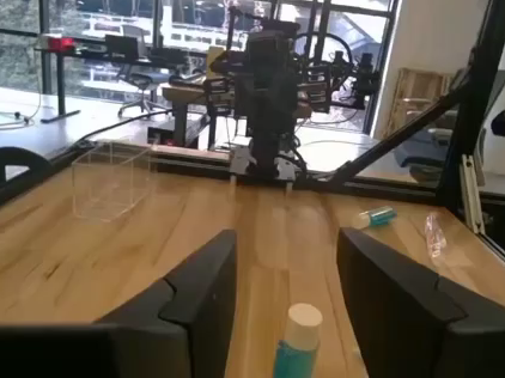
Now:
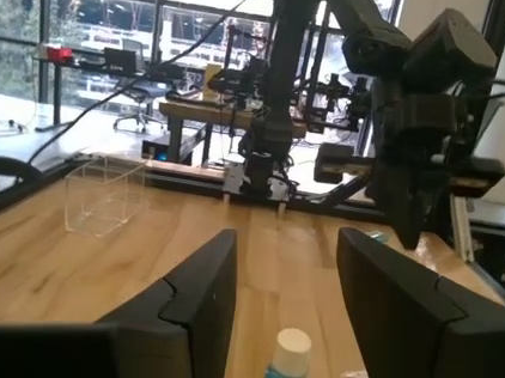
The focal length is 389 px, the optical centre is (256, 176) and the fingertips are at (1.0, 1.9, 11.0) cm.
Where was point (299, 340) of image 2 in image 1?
[310, 314]
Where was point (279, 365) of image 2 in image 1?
[291, 340]
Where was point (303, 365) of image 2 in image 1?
[315, 339]
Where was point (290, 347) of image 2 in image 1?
[301, 321]
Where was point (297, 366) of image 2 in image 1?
[309, 340]
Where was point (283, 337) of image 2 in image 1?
[294, 312]
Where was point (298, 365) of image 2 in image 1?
[310, 339]
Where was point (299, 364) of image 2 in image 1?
[311, 337]
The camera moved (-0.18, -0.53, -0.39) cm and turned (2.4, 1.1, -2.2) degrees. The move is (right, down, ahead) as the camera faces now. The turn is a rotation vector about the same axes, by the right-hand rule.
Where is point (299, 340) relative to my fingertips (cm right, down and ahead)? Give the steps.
Same point in image 1: (310, 314)
Lens distortion: small
Without the rotation = (310, 314) rotated by (-2.4, -1.1, 2.2) degrees = (297, 334)
Disparity in y = 334 - 340 = -6 px, too small to triangulate
Estimated depth ≈ 25.2 cm
Right of the camera = (x - centre x) × depth / focal length = (299 - 256) × 25.2 / 389 = 2.8 cm
Down from the camera = (y - centre y) × depth / focal length = (340 - 176) × 25.2 / 389 = 10.6 cm
From the fingertips = (right, down, depth) - fingertips = (2.8, 10.6, 25.2) - (1.0, 1.9, 11.0) = (1.8, 8.7, 14.2) cm
Would closing now pinch that exact spot? no
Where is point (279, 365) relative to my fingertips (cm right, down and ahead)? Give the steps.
Same point in image 1: (291, 340)
Lens distortion: small
Without the rotation = (291, 340) rotated by (-2.4, -1.1, 2.2) degrees = (277, 360)
Disparity in y = 360 - 365 = -5 px, too small to triangulate
Estimated depth ≈ 24.8 cm
Right of the camera ≈ 1.5 cm
Down from the camera ≈ 12.2 cm
From the fingertips = (right, down, depth) - fingertips = (1.5, 12.2, 24.8) - (1.0, 1.9, 11.0) = (0.5, 10.3, 13.8) cm
Would closing now pinch that exact spot? no
